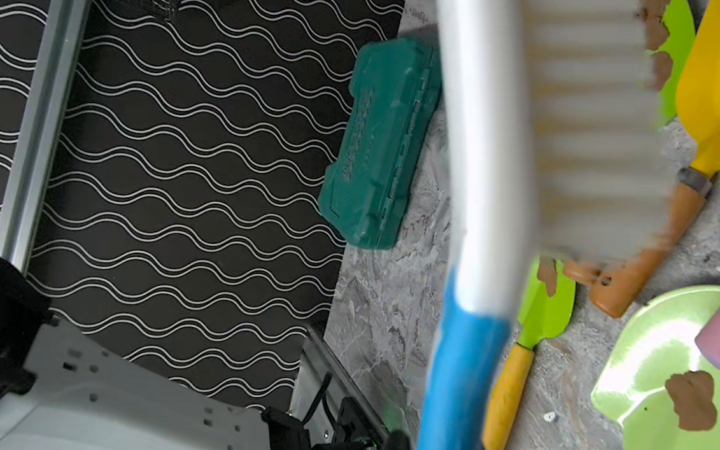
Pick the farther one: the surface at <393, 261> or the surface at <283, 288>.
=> the surface at <283, 288>
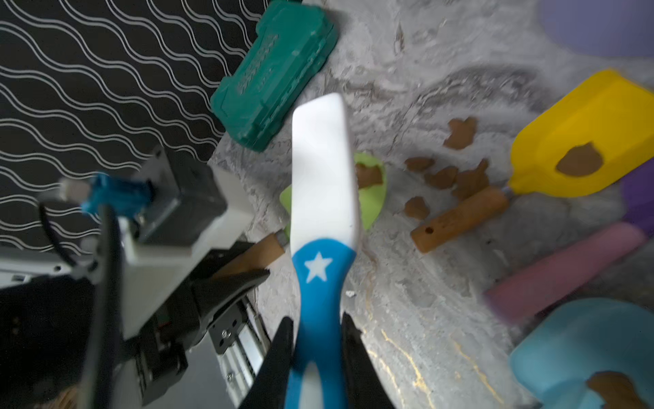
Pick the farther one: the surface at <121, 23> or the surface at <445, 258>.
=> the surface at <121, 23>
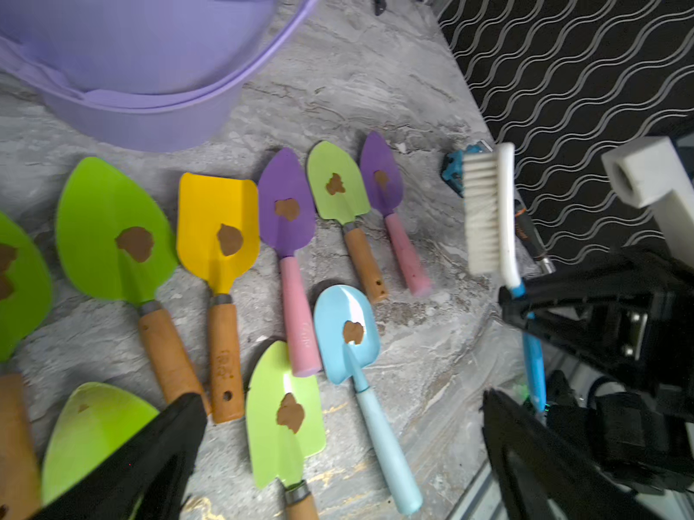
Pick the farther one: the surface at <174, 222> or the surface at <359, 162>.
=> the surface at <359, 162>
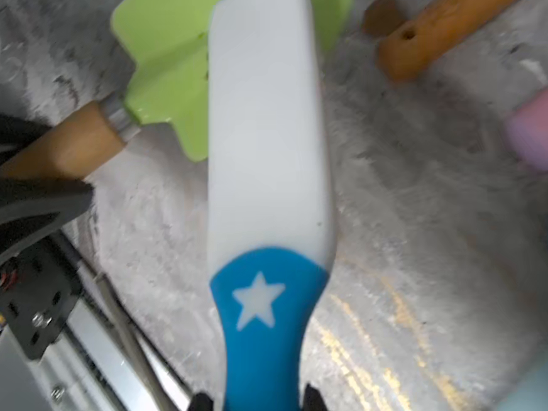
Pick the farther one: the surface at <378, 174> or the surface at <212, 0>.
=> the surface at <378, 174>
